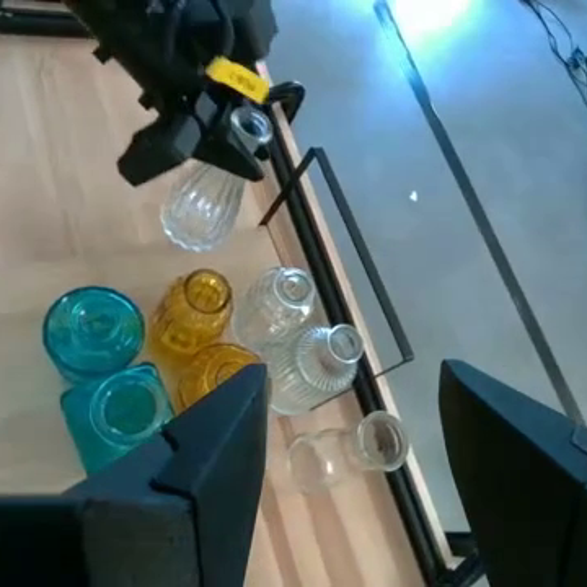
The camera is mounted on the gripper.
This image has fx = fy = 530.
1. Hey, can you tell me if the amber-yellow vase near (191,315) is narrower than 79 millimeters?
Yes.
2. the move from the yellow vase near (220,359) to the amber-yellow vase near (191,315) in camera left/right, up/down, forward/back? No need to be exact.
22 millimeters to the left, 33 millimeters up and 1 millimeter forward.
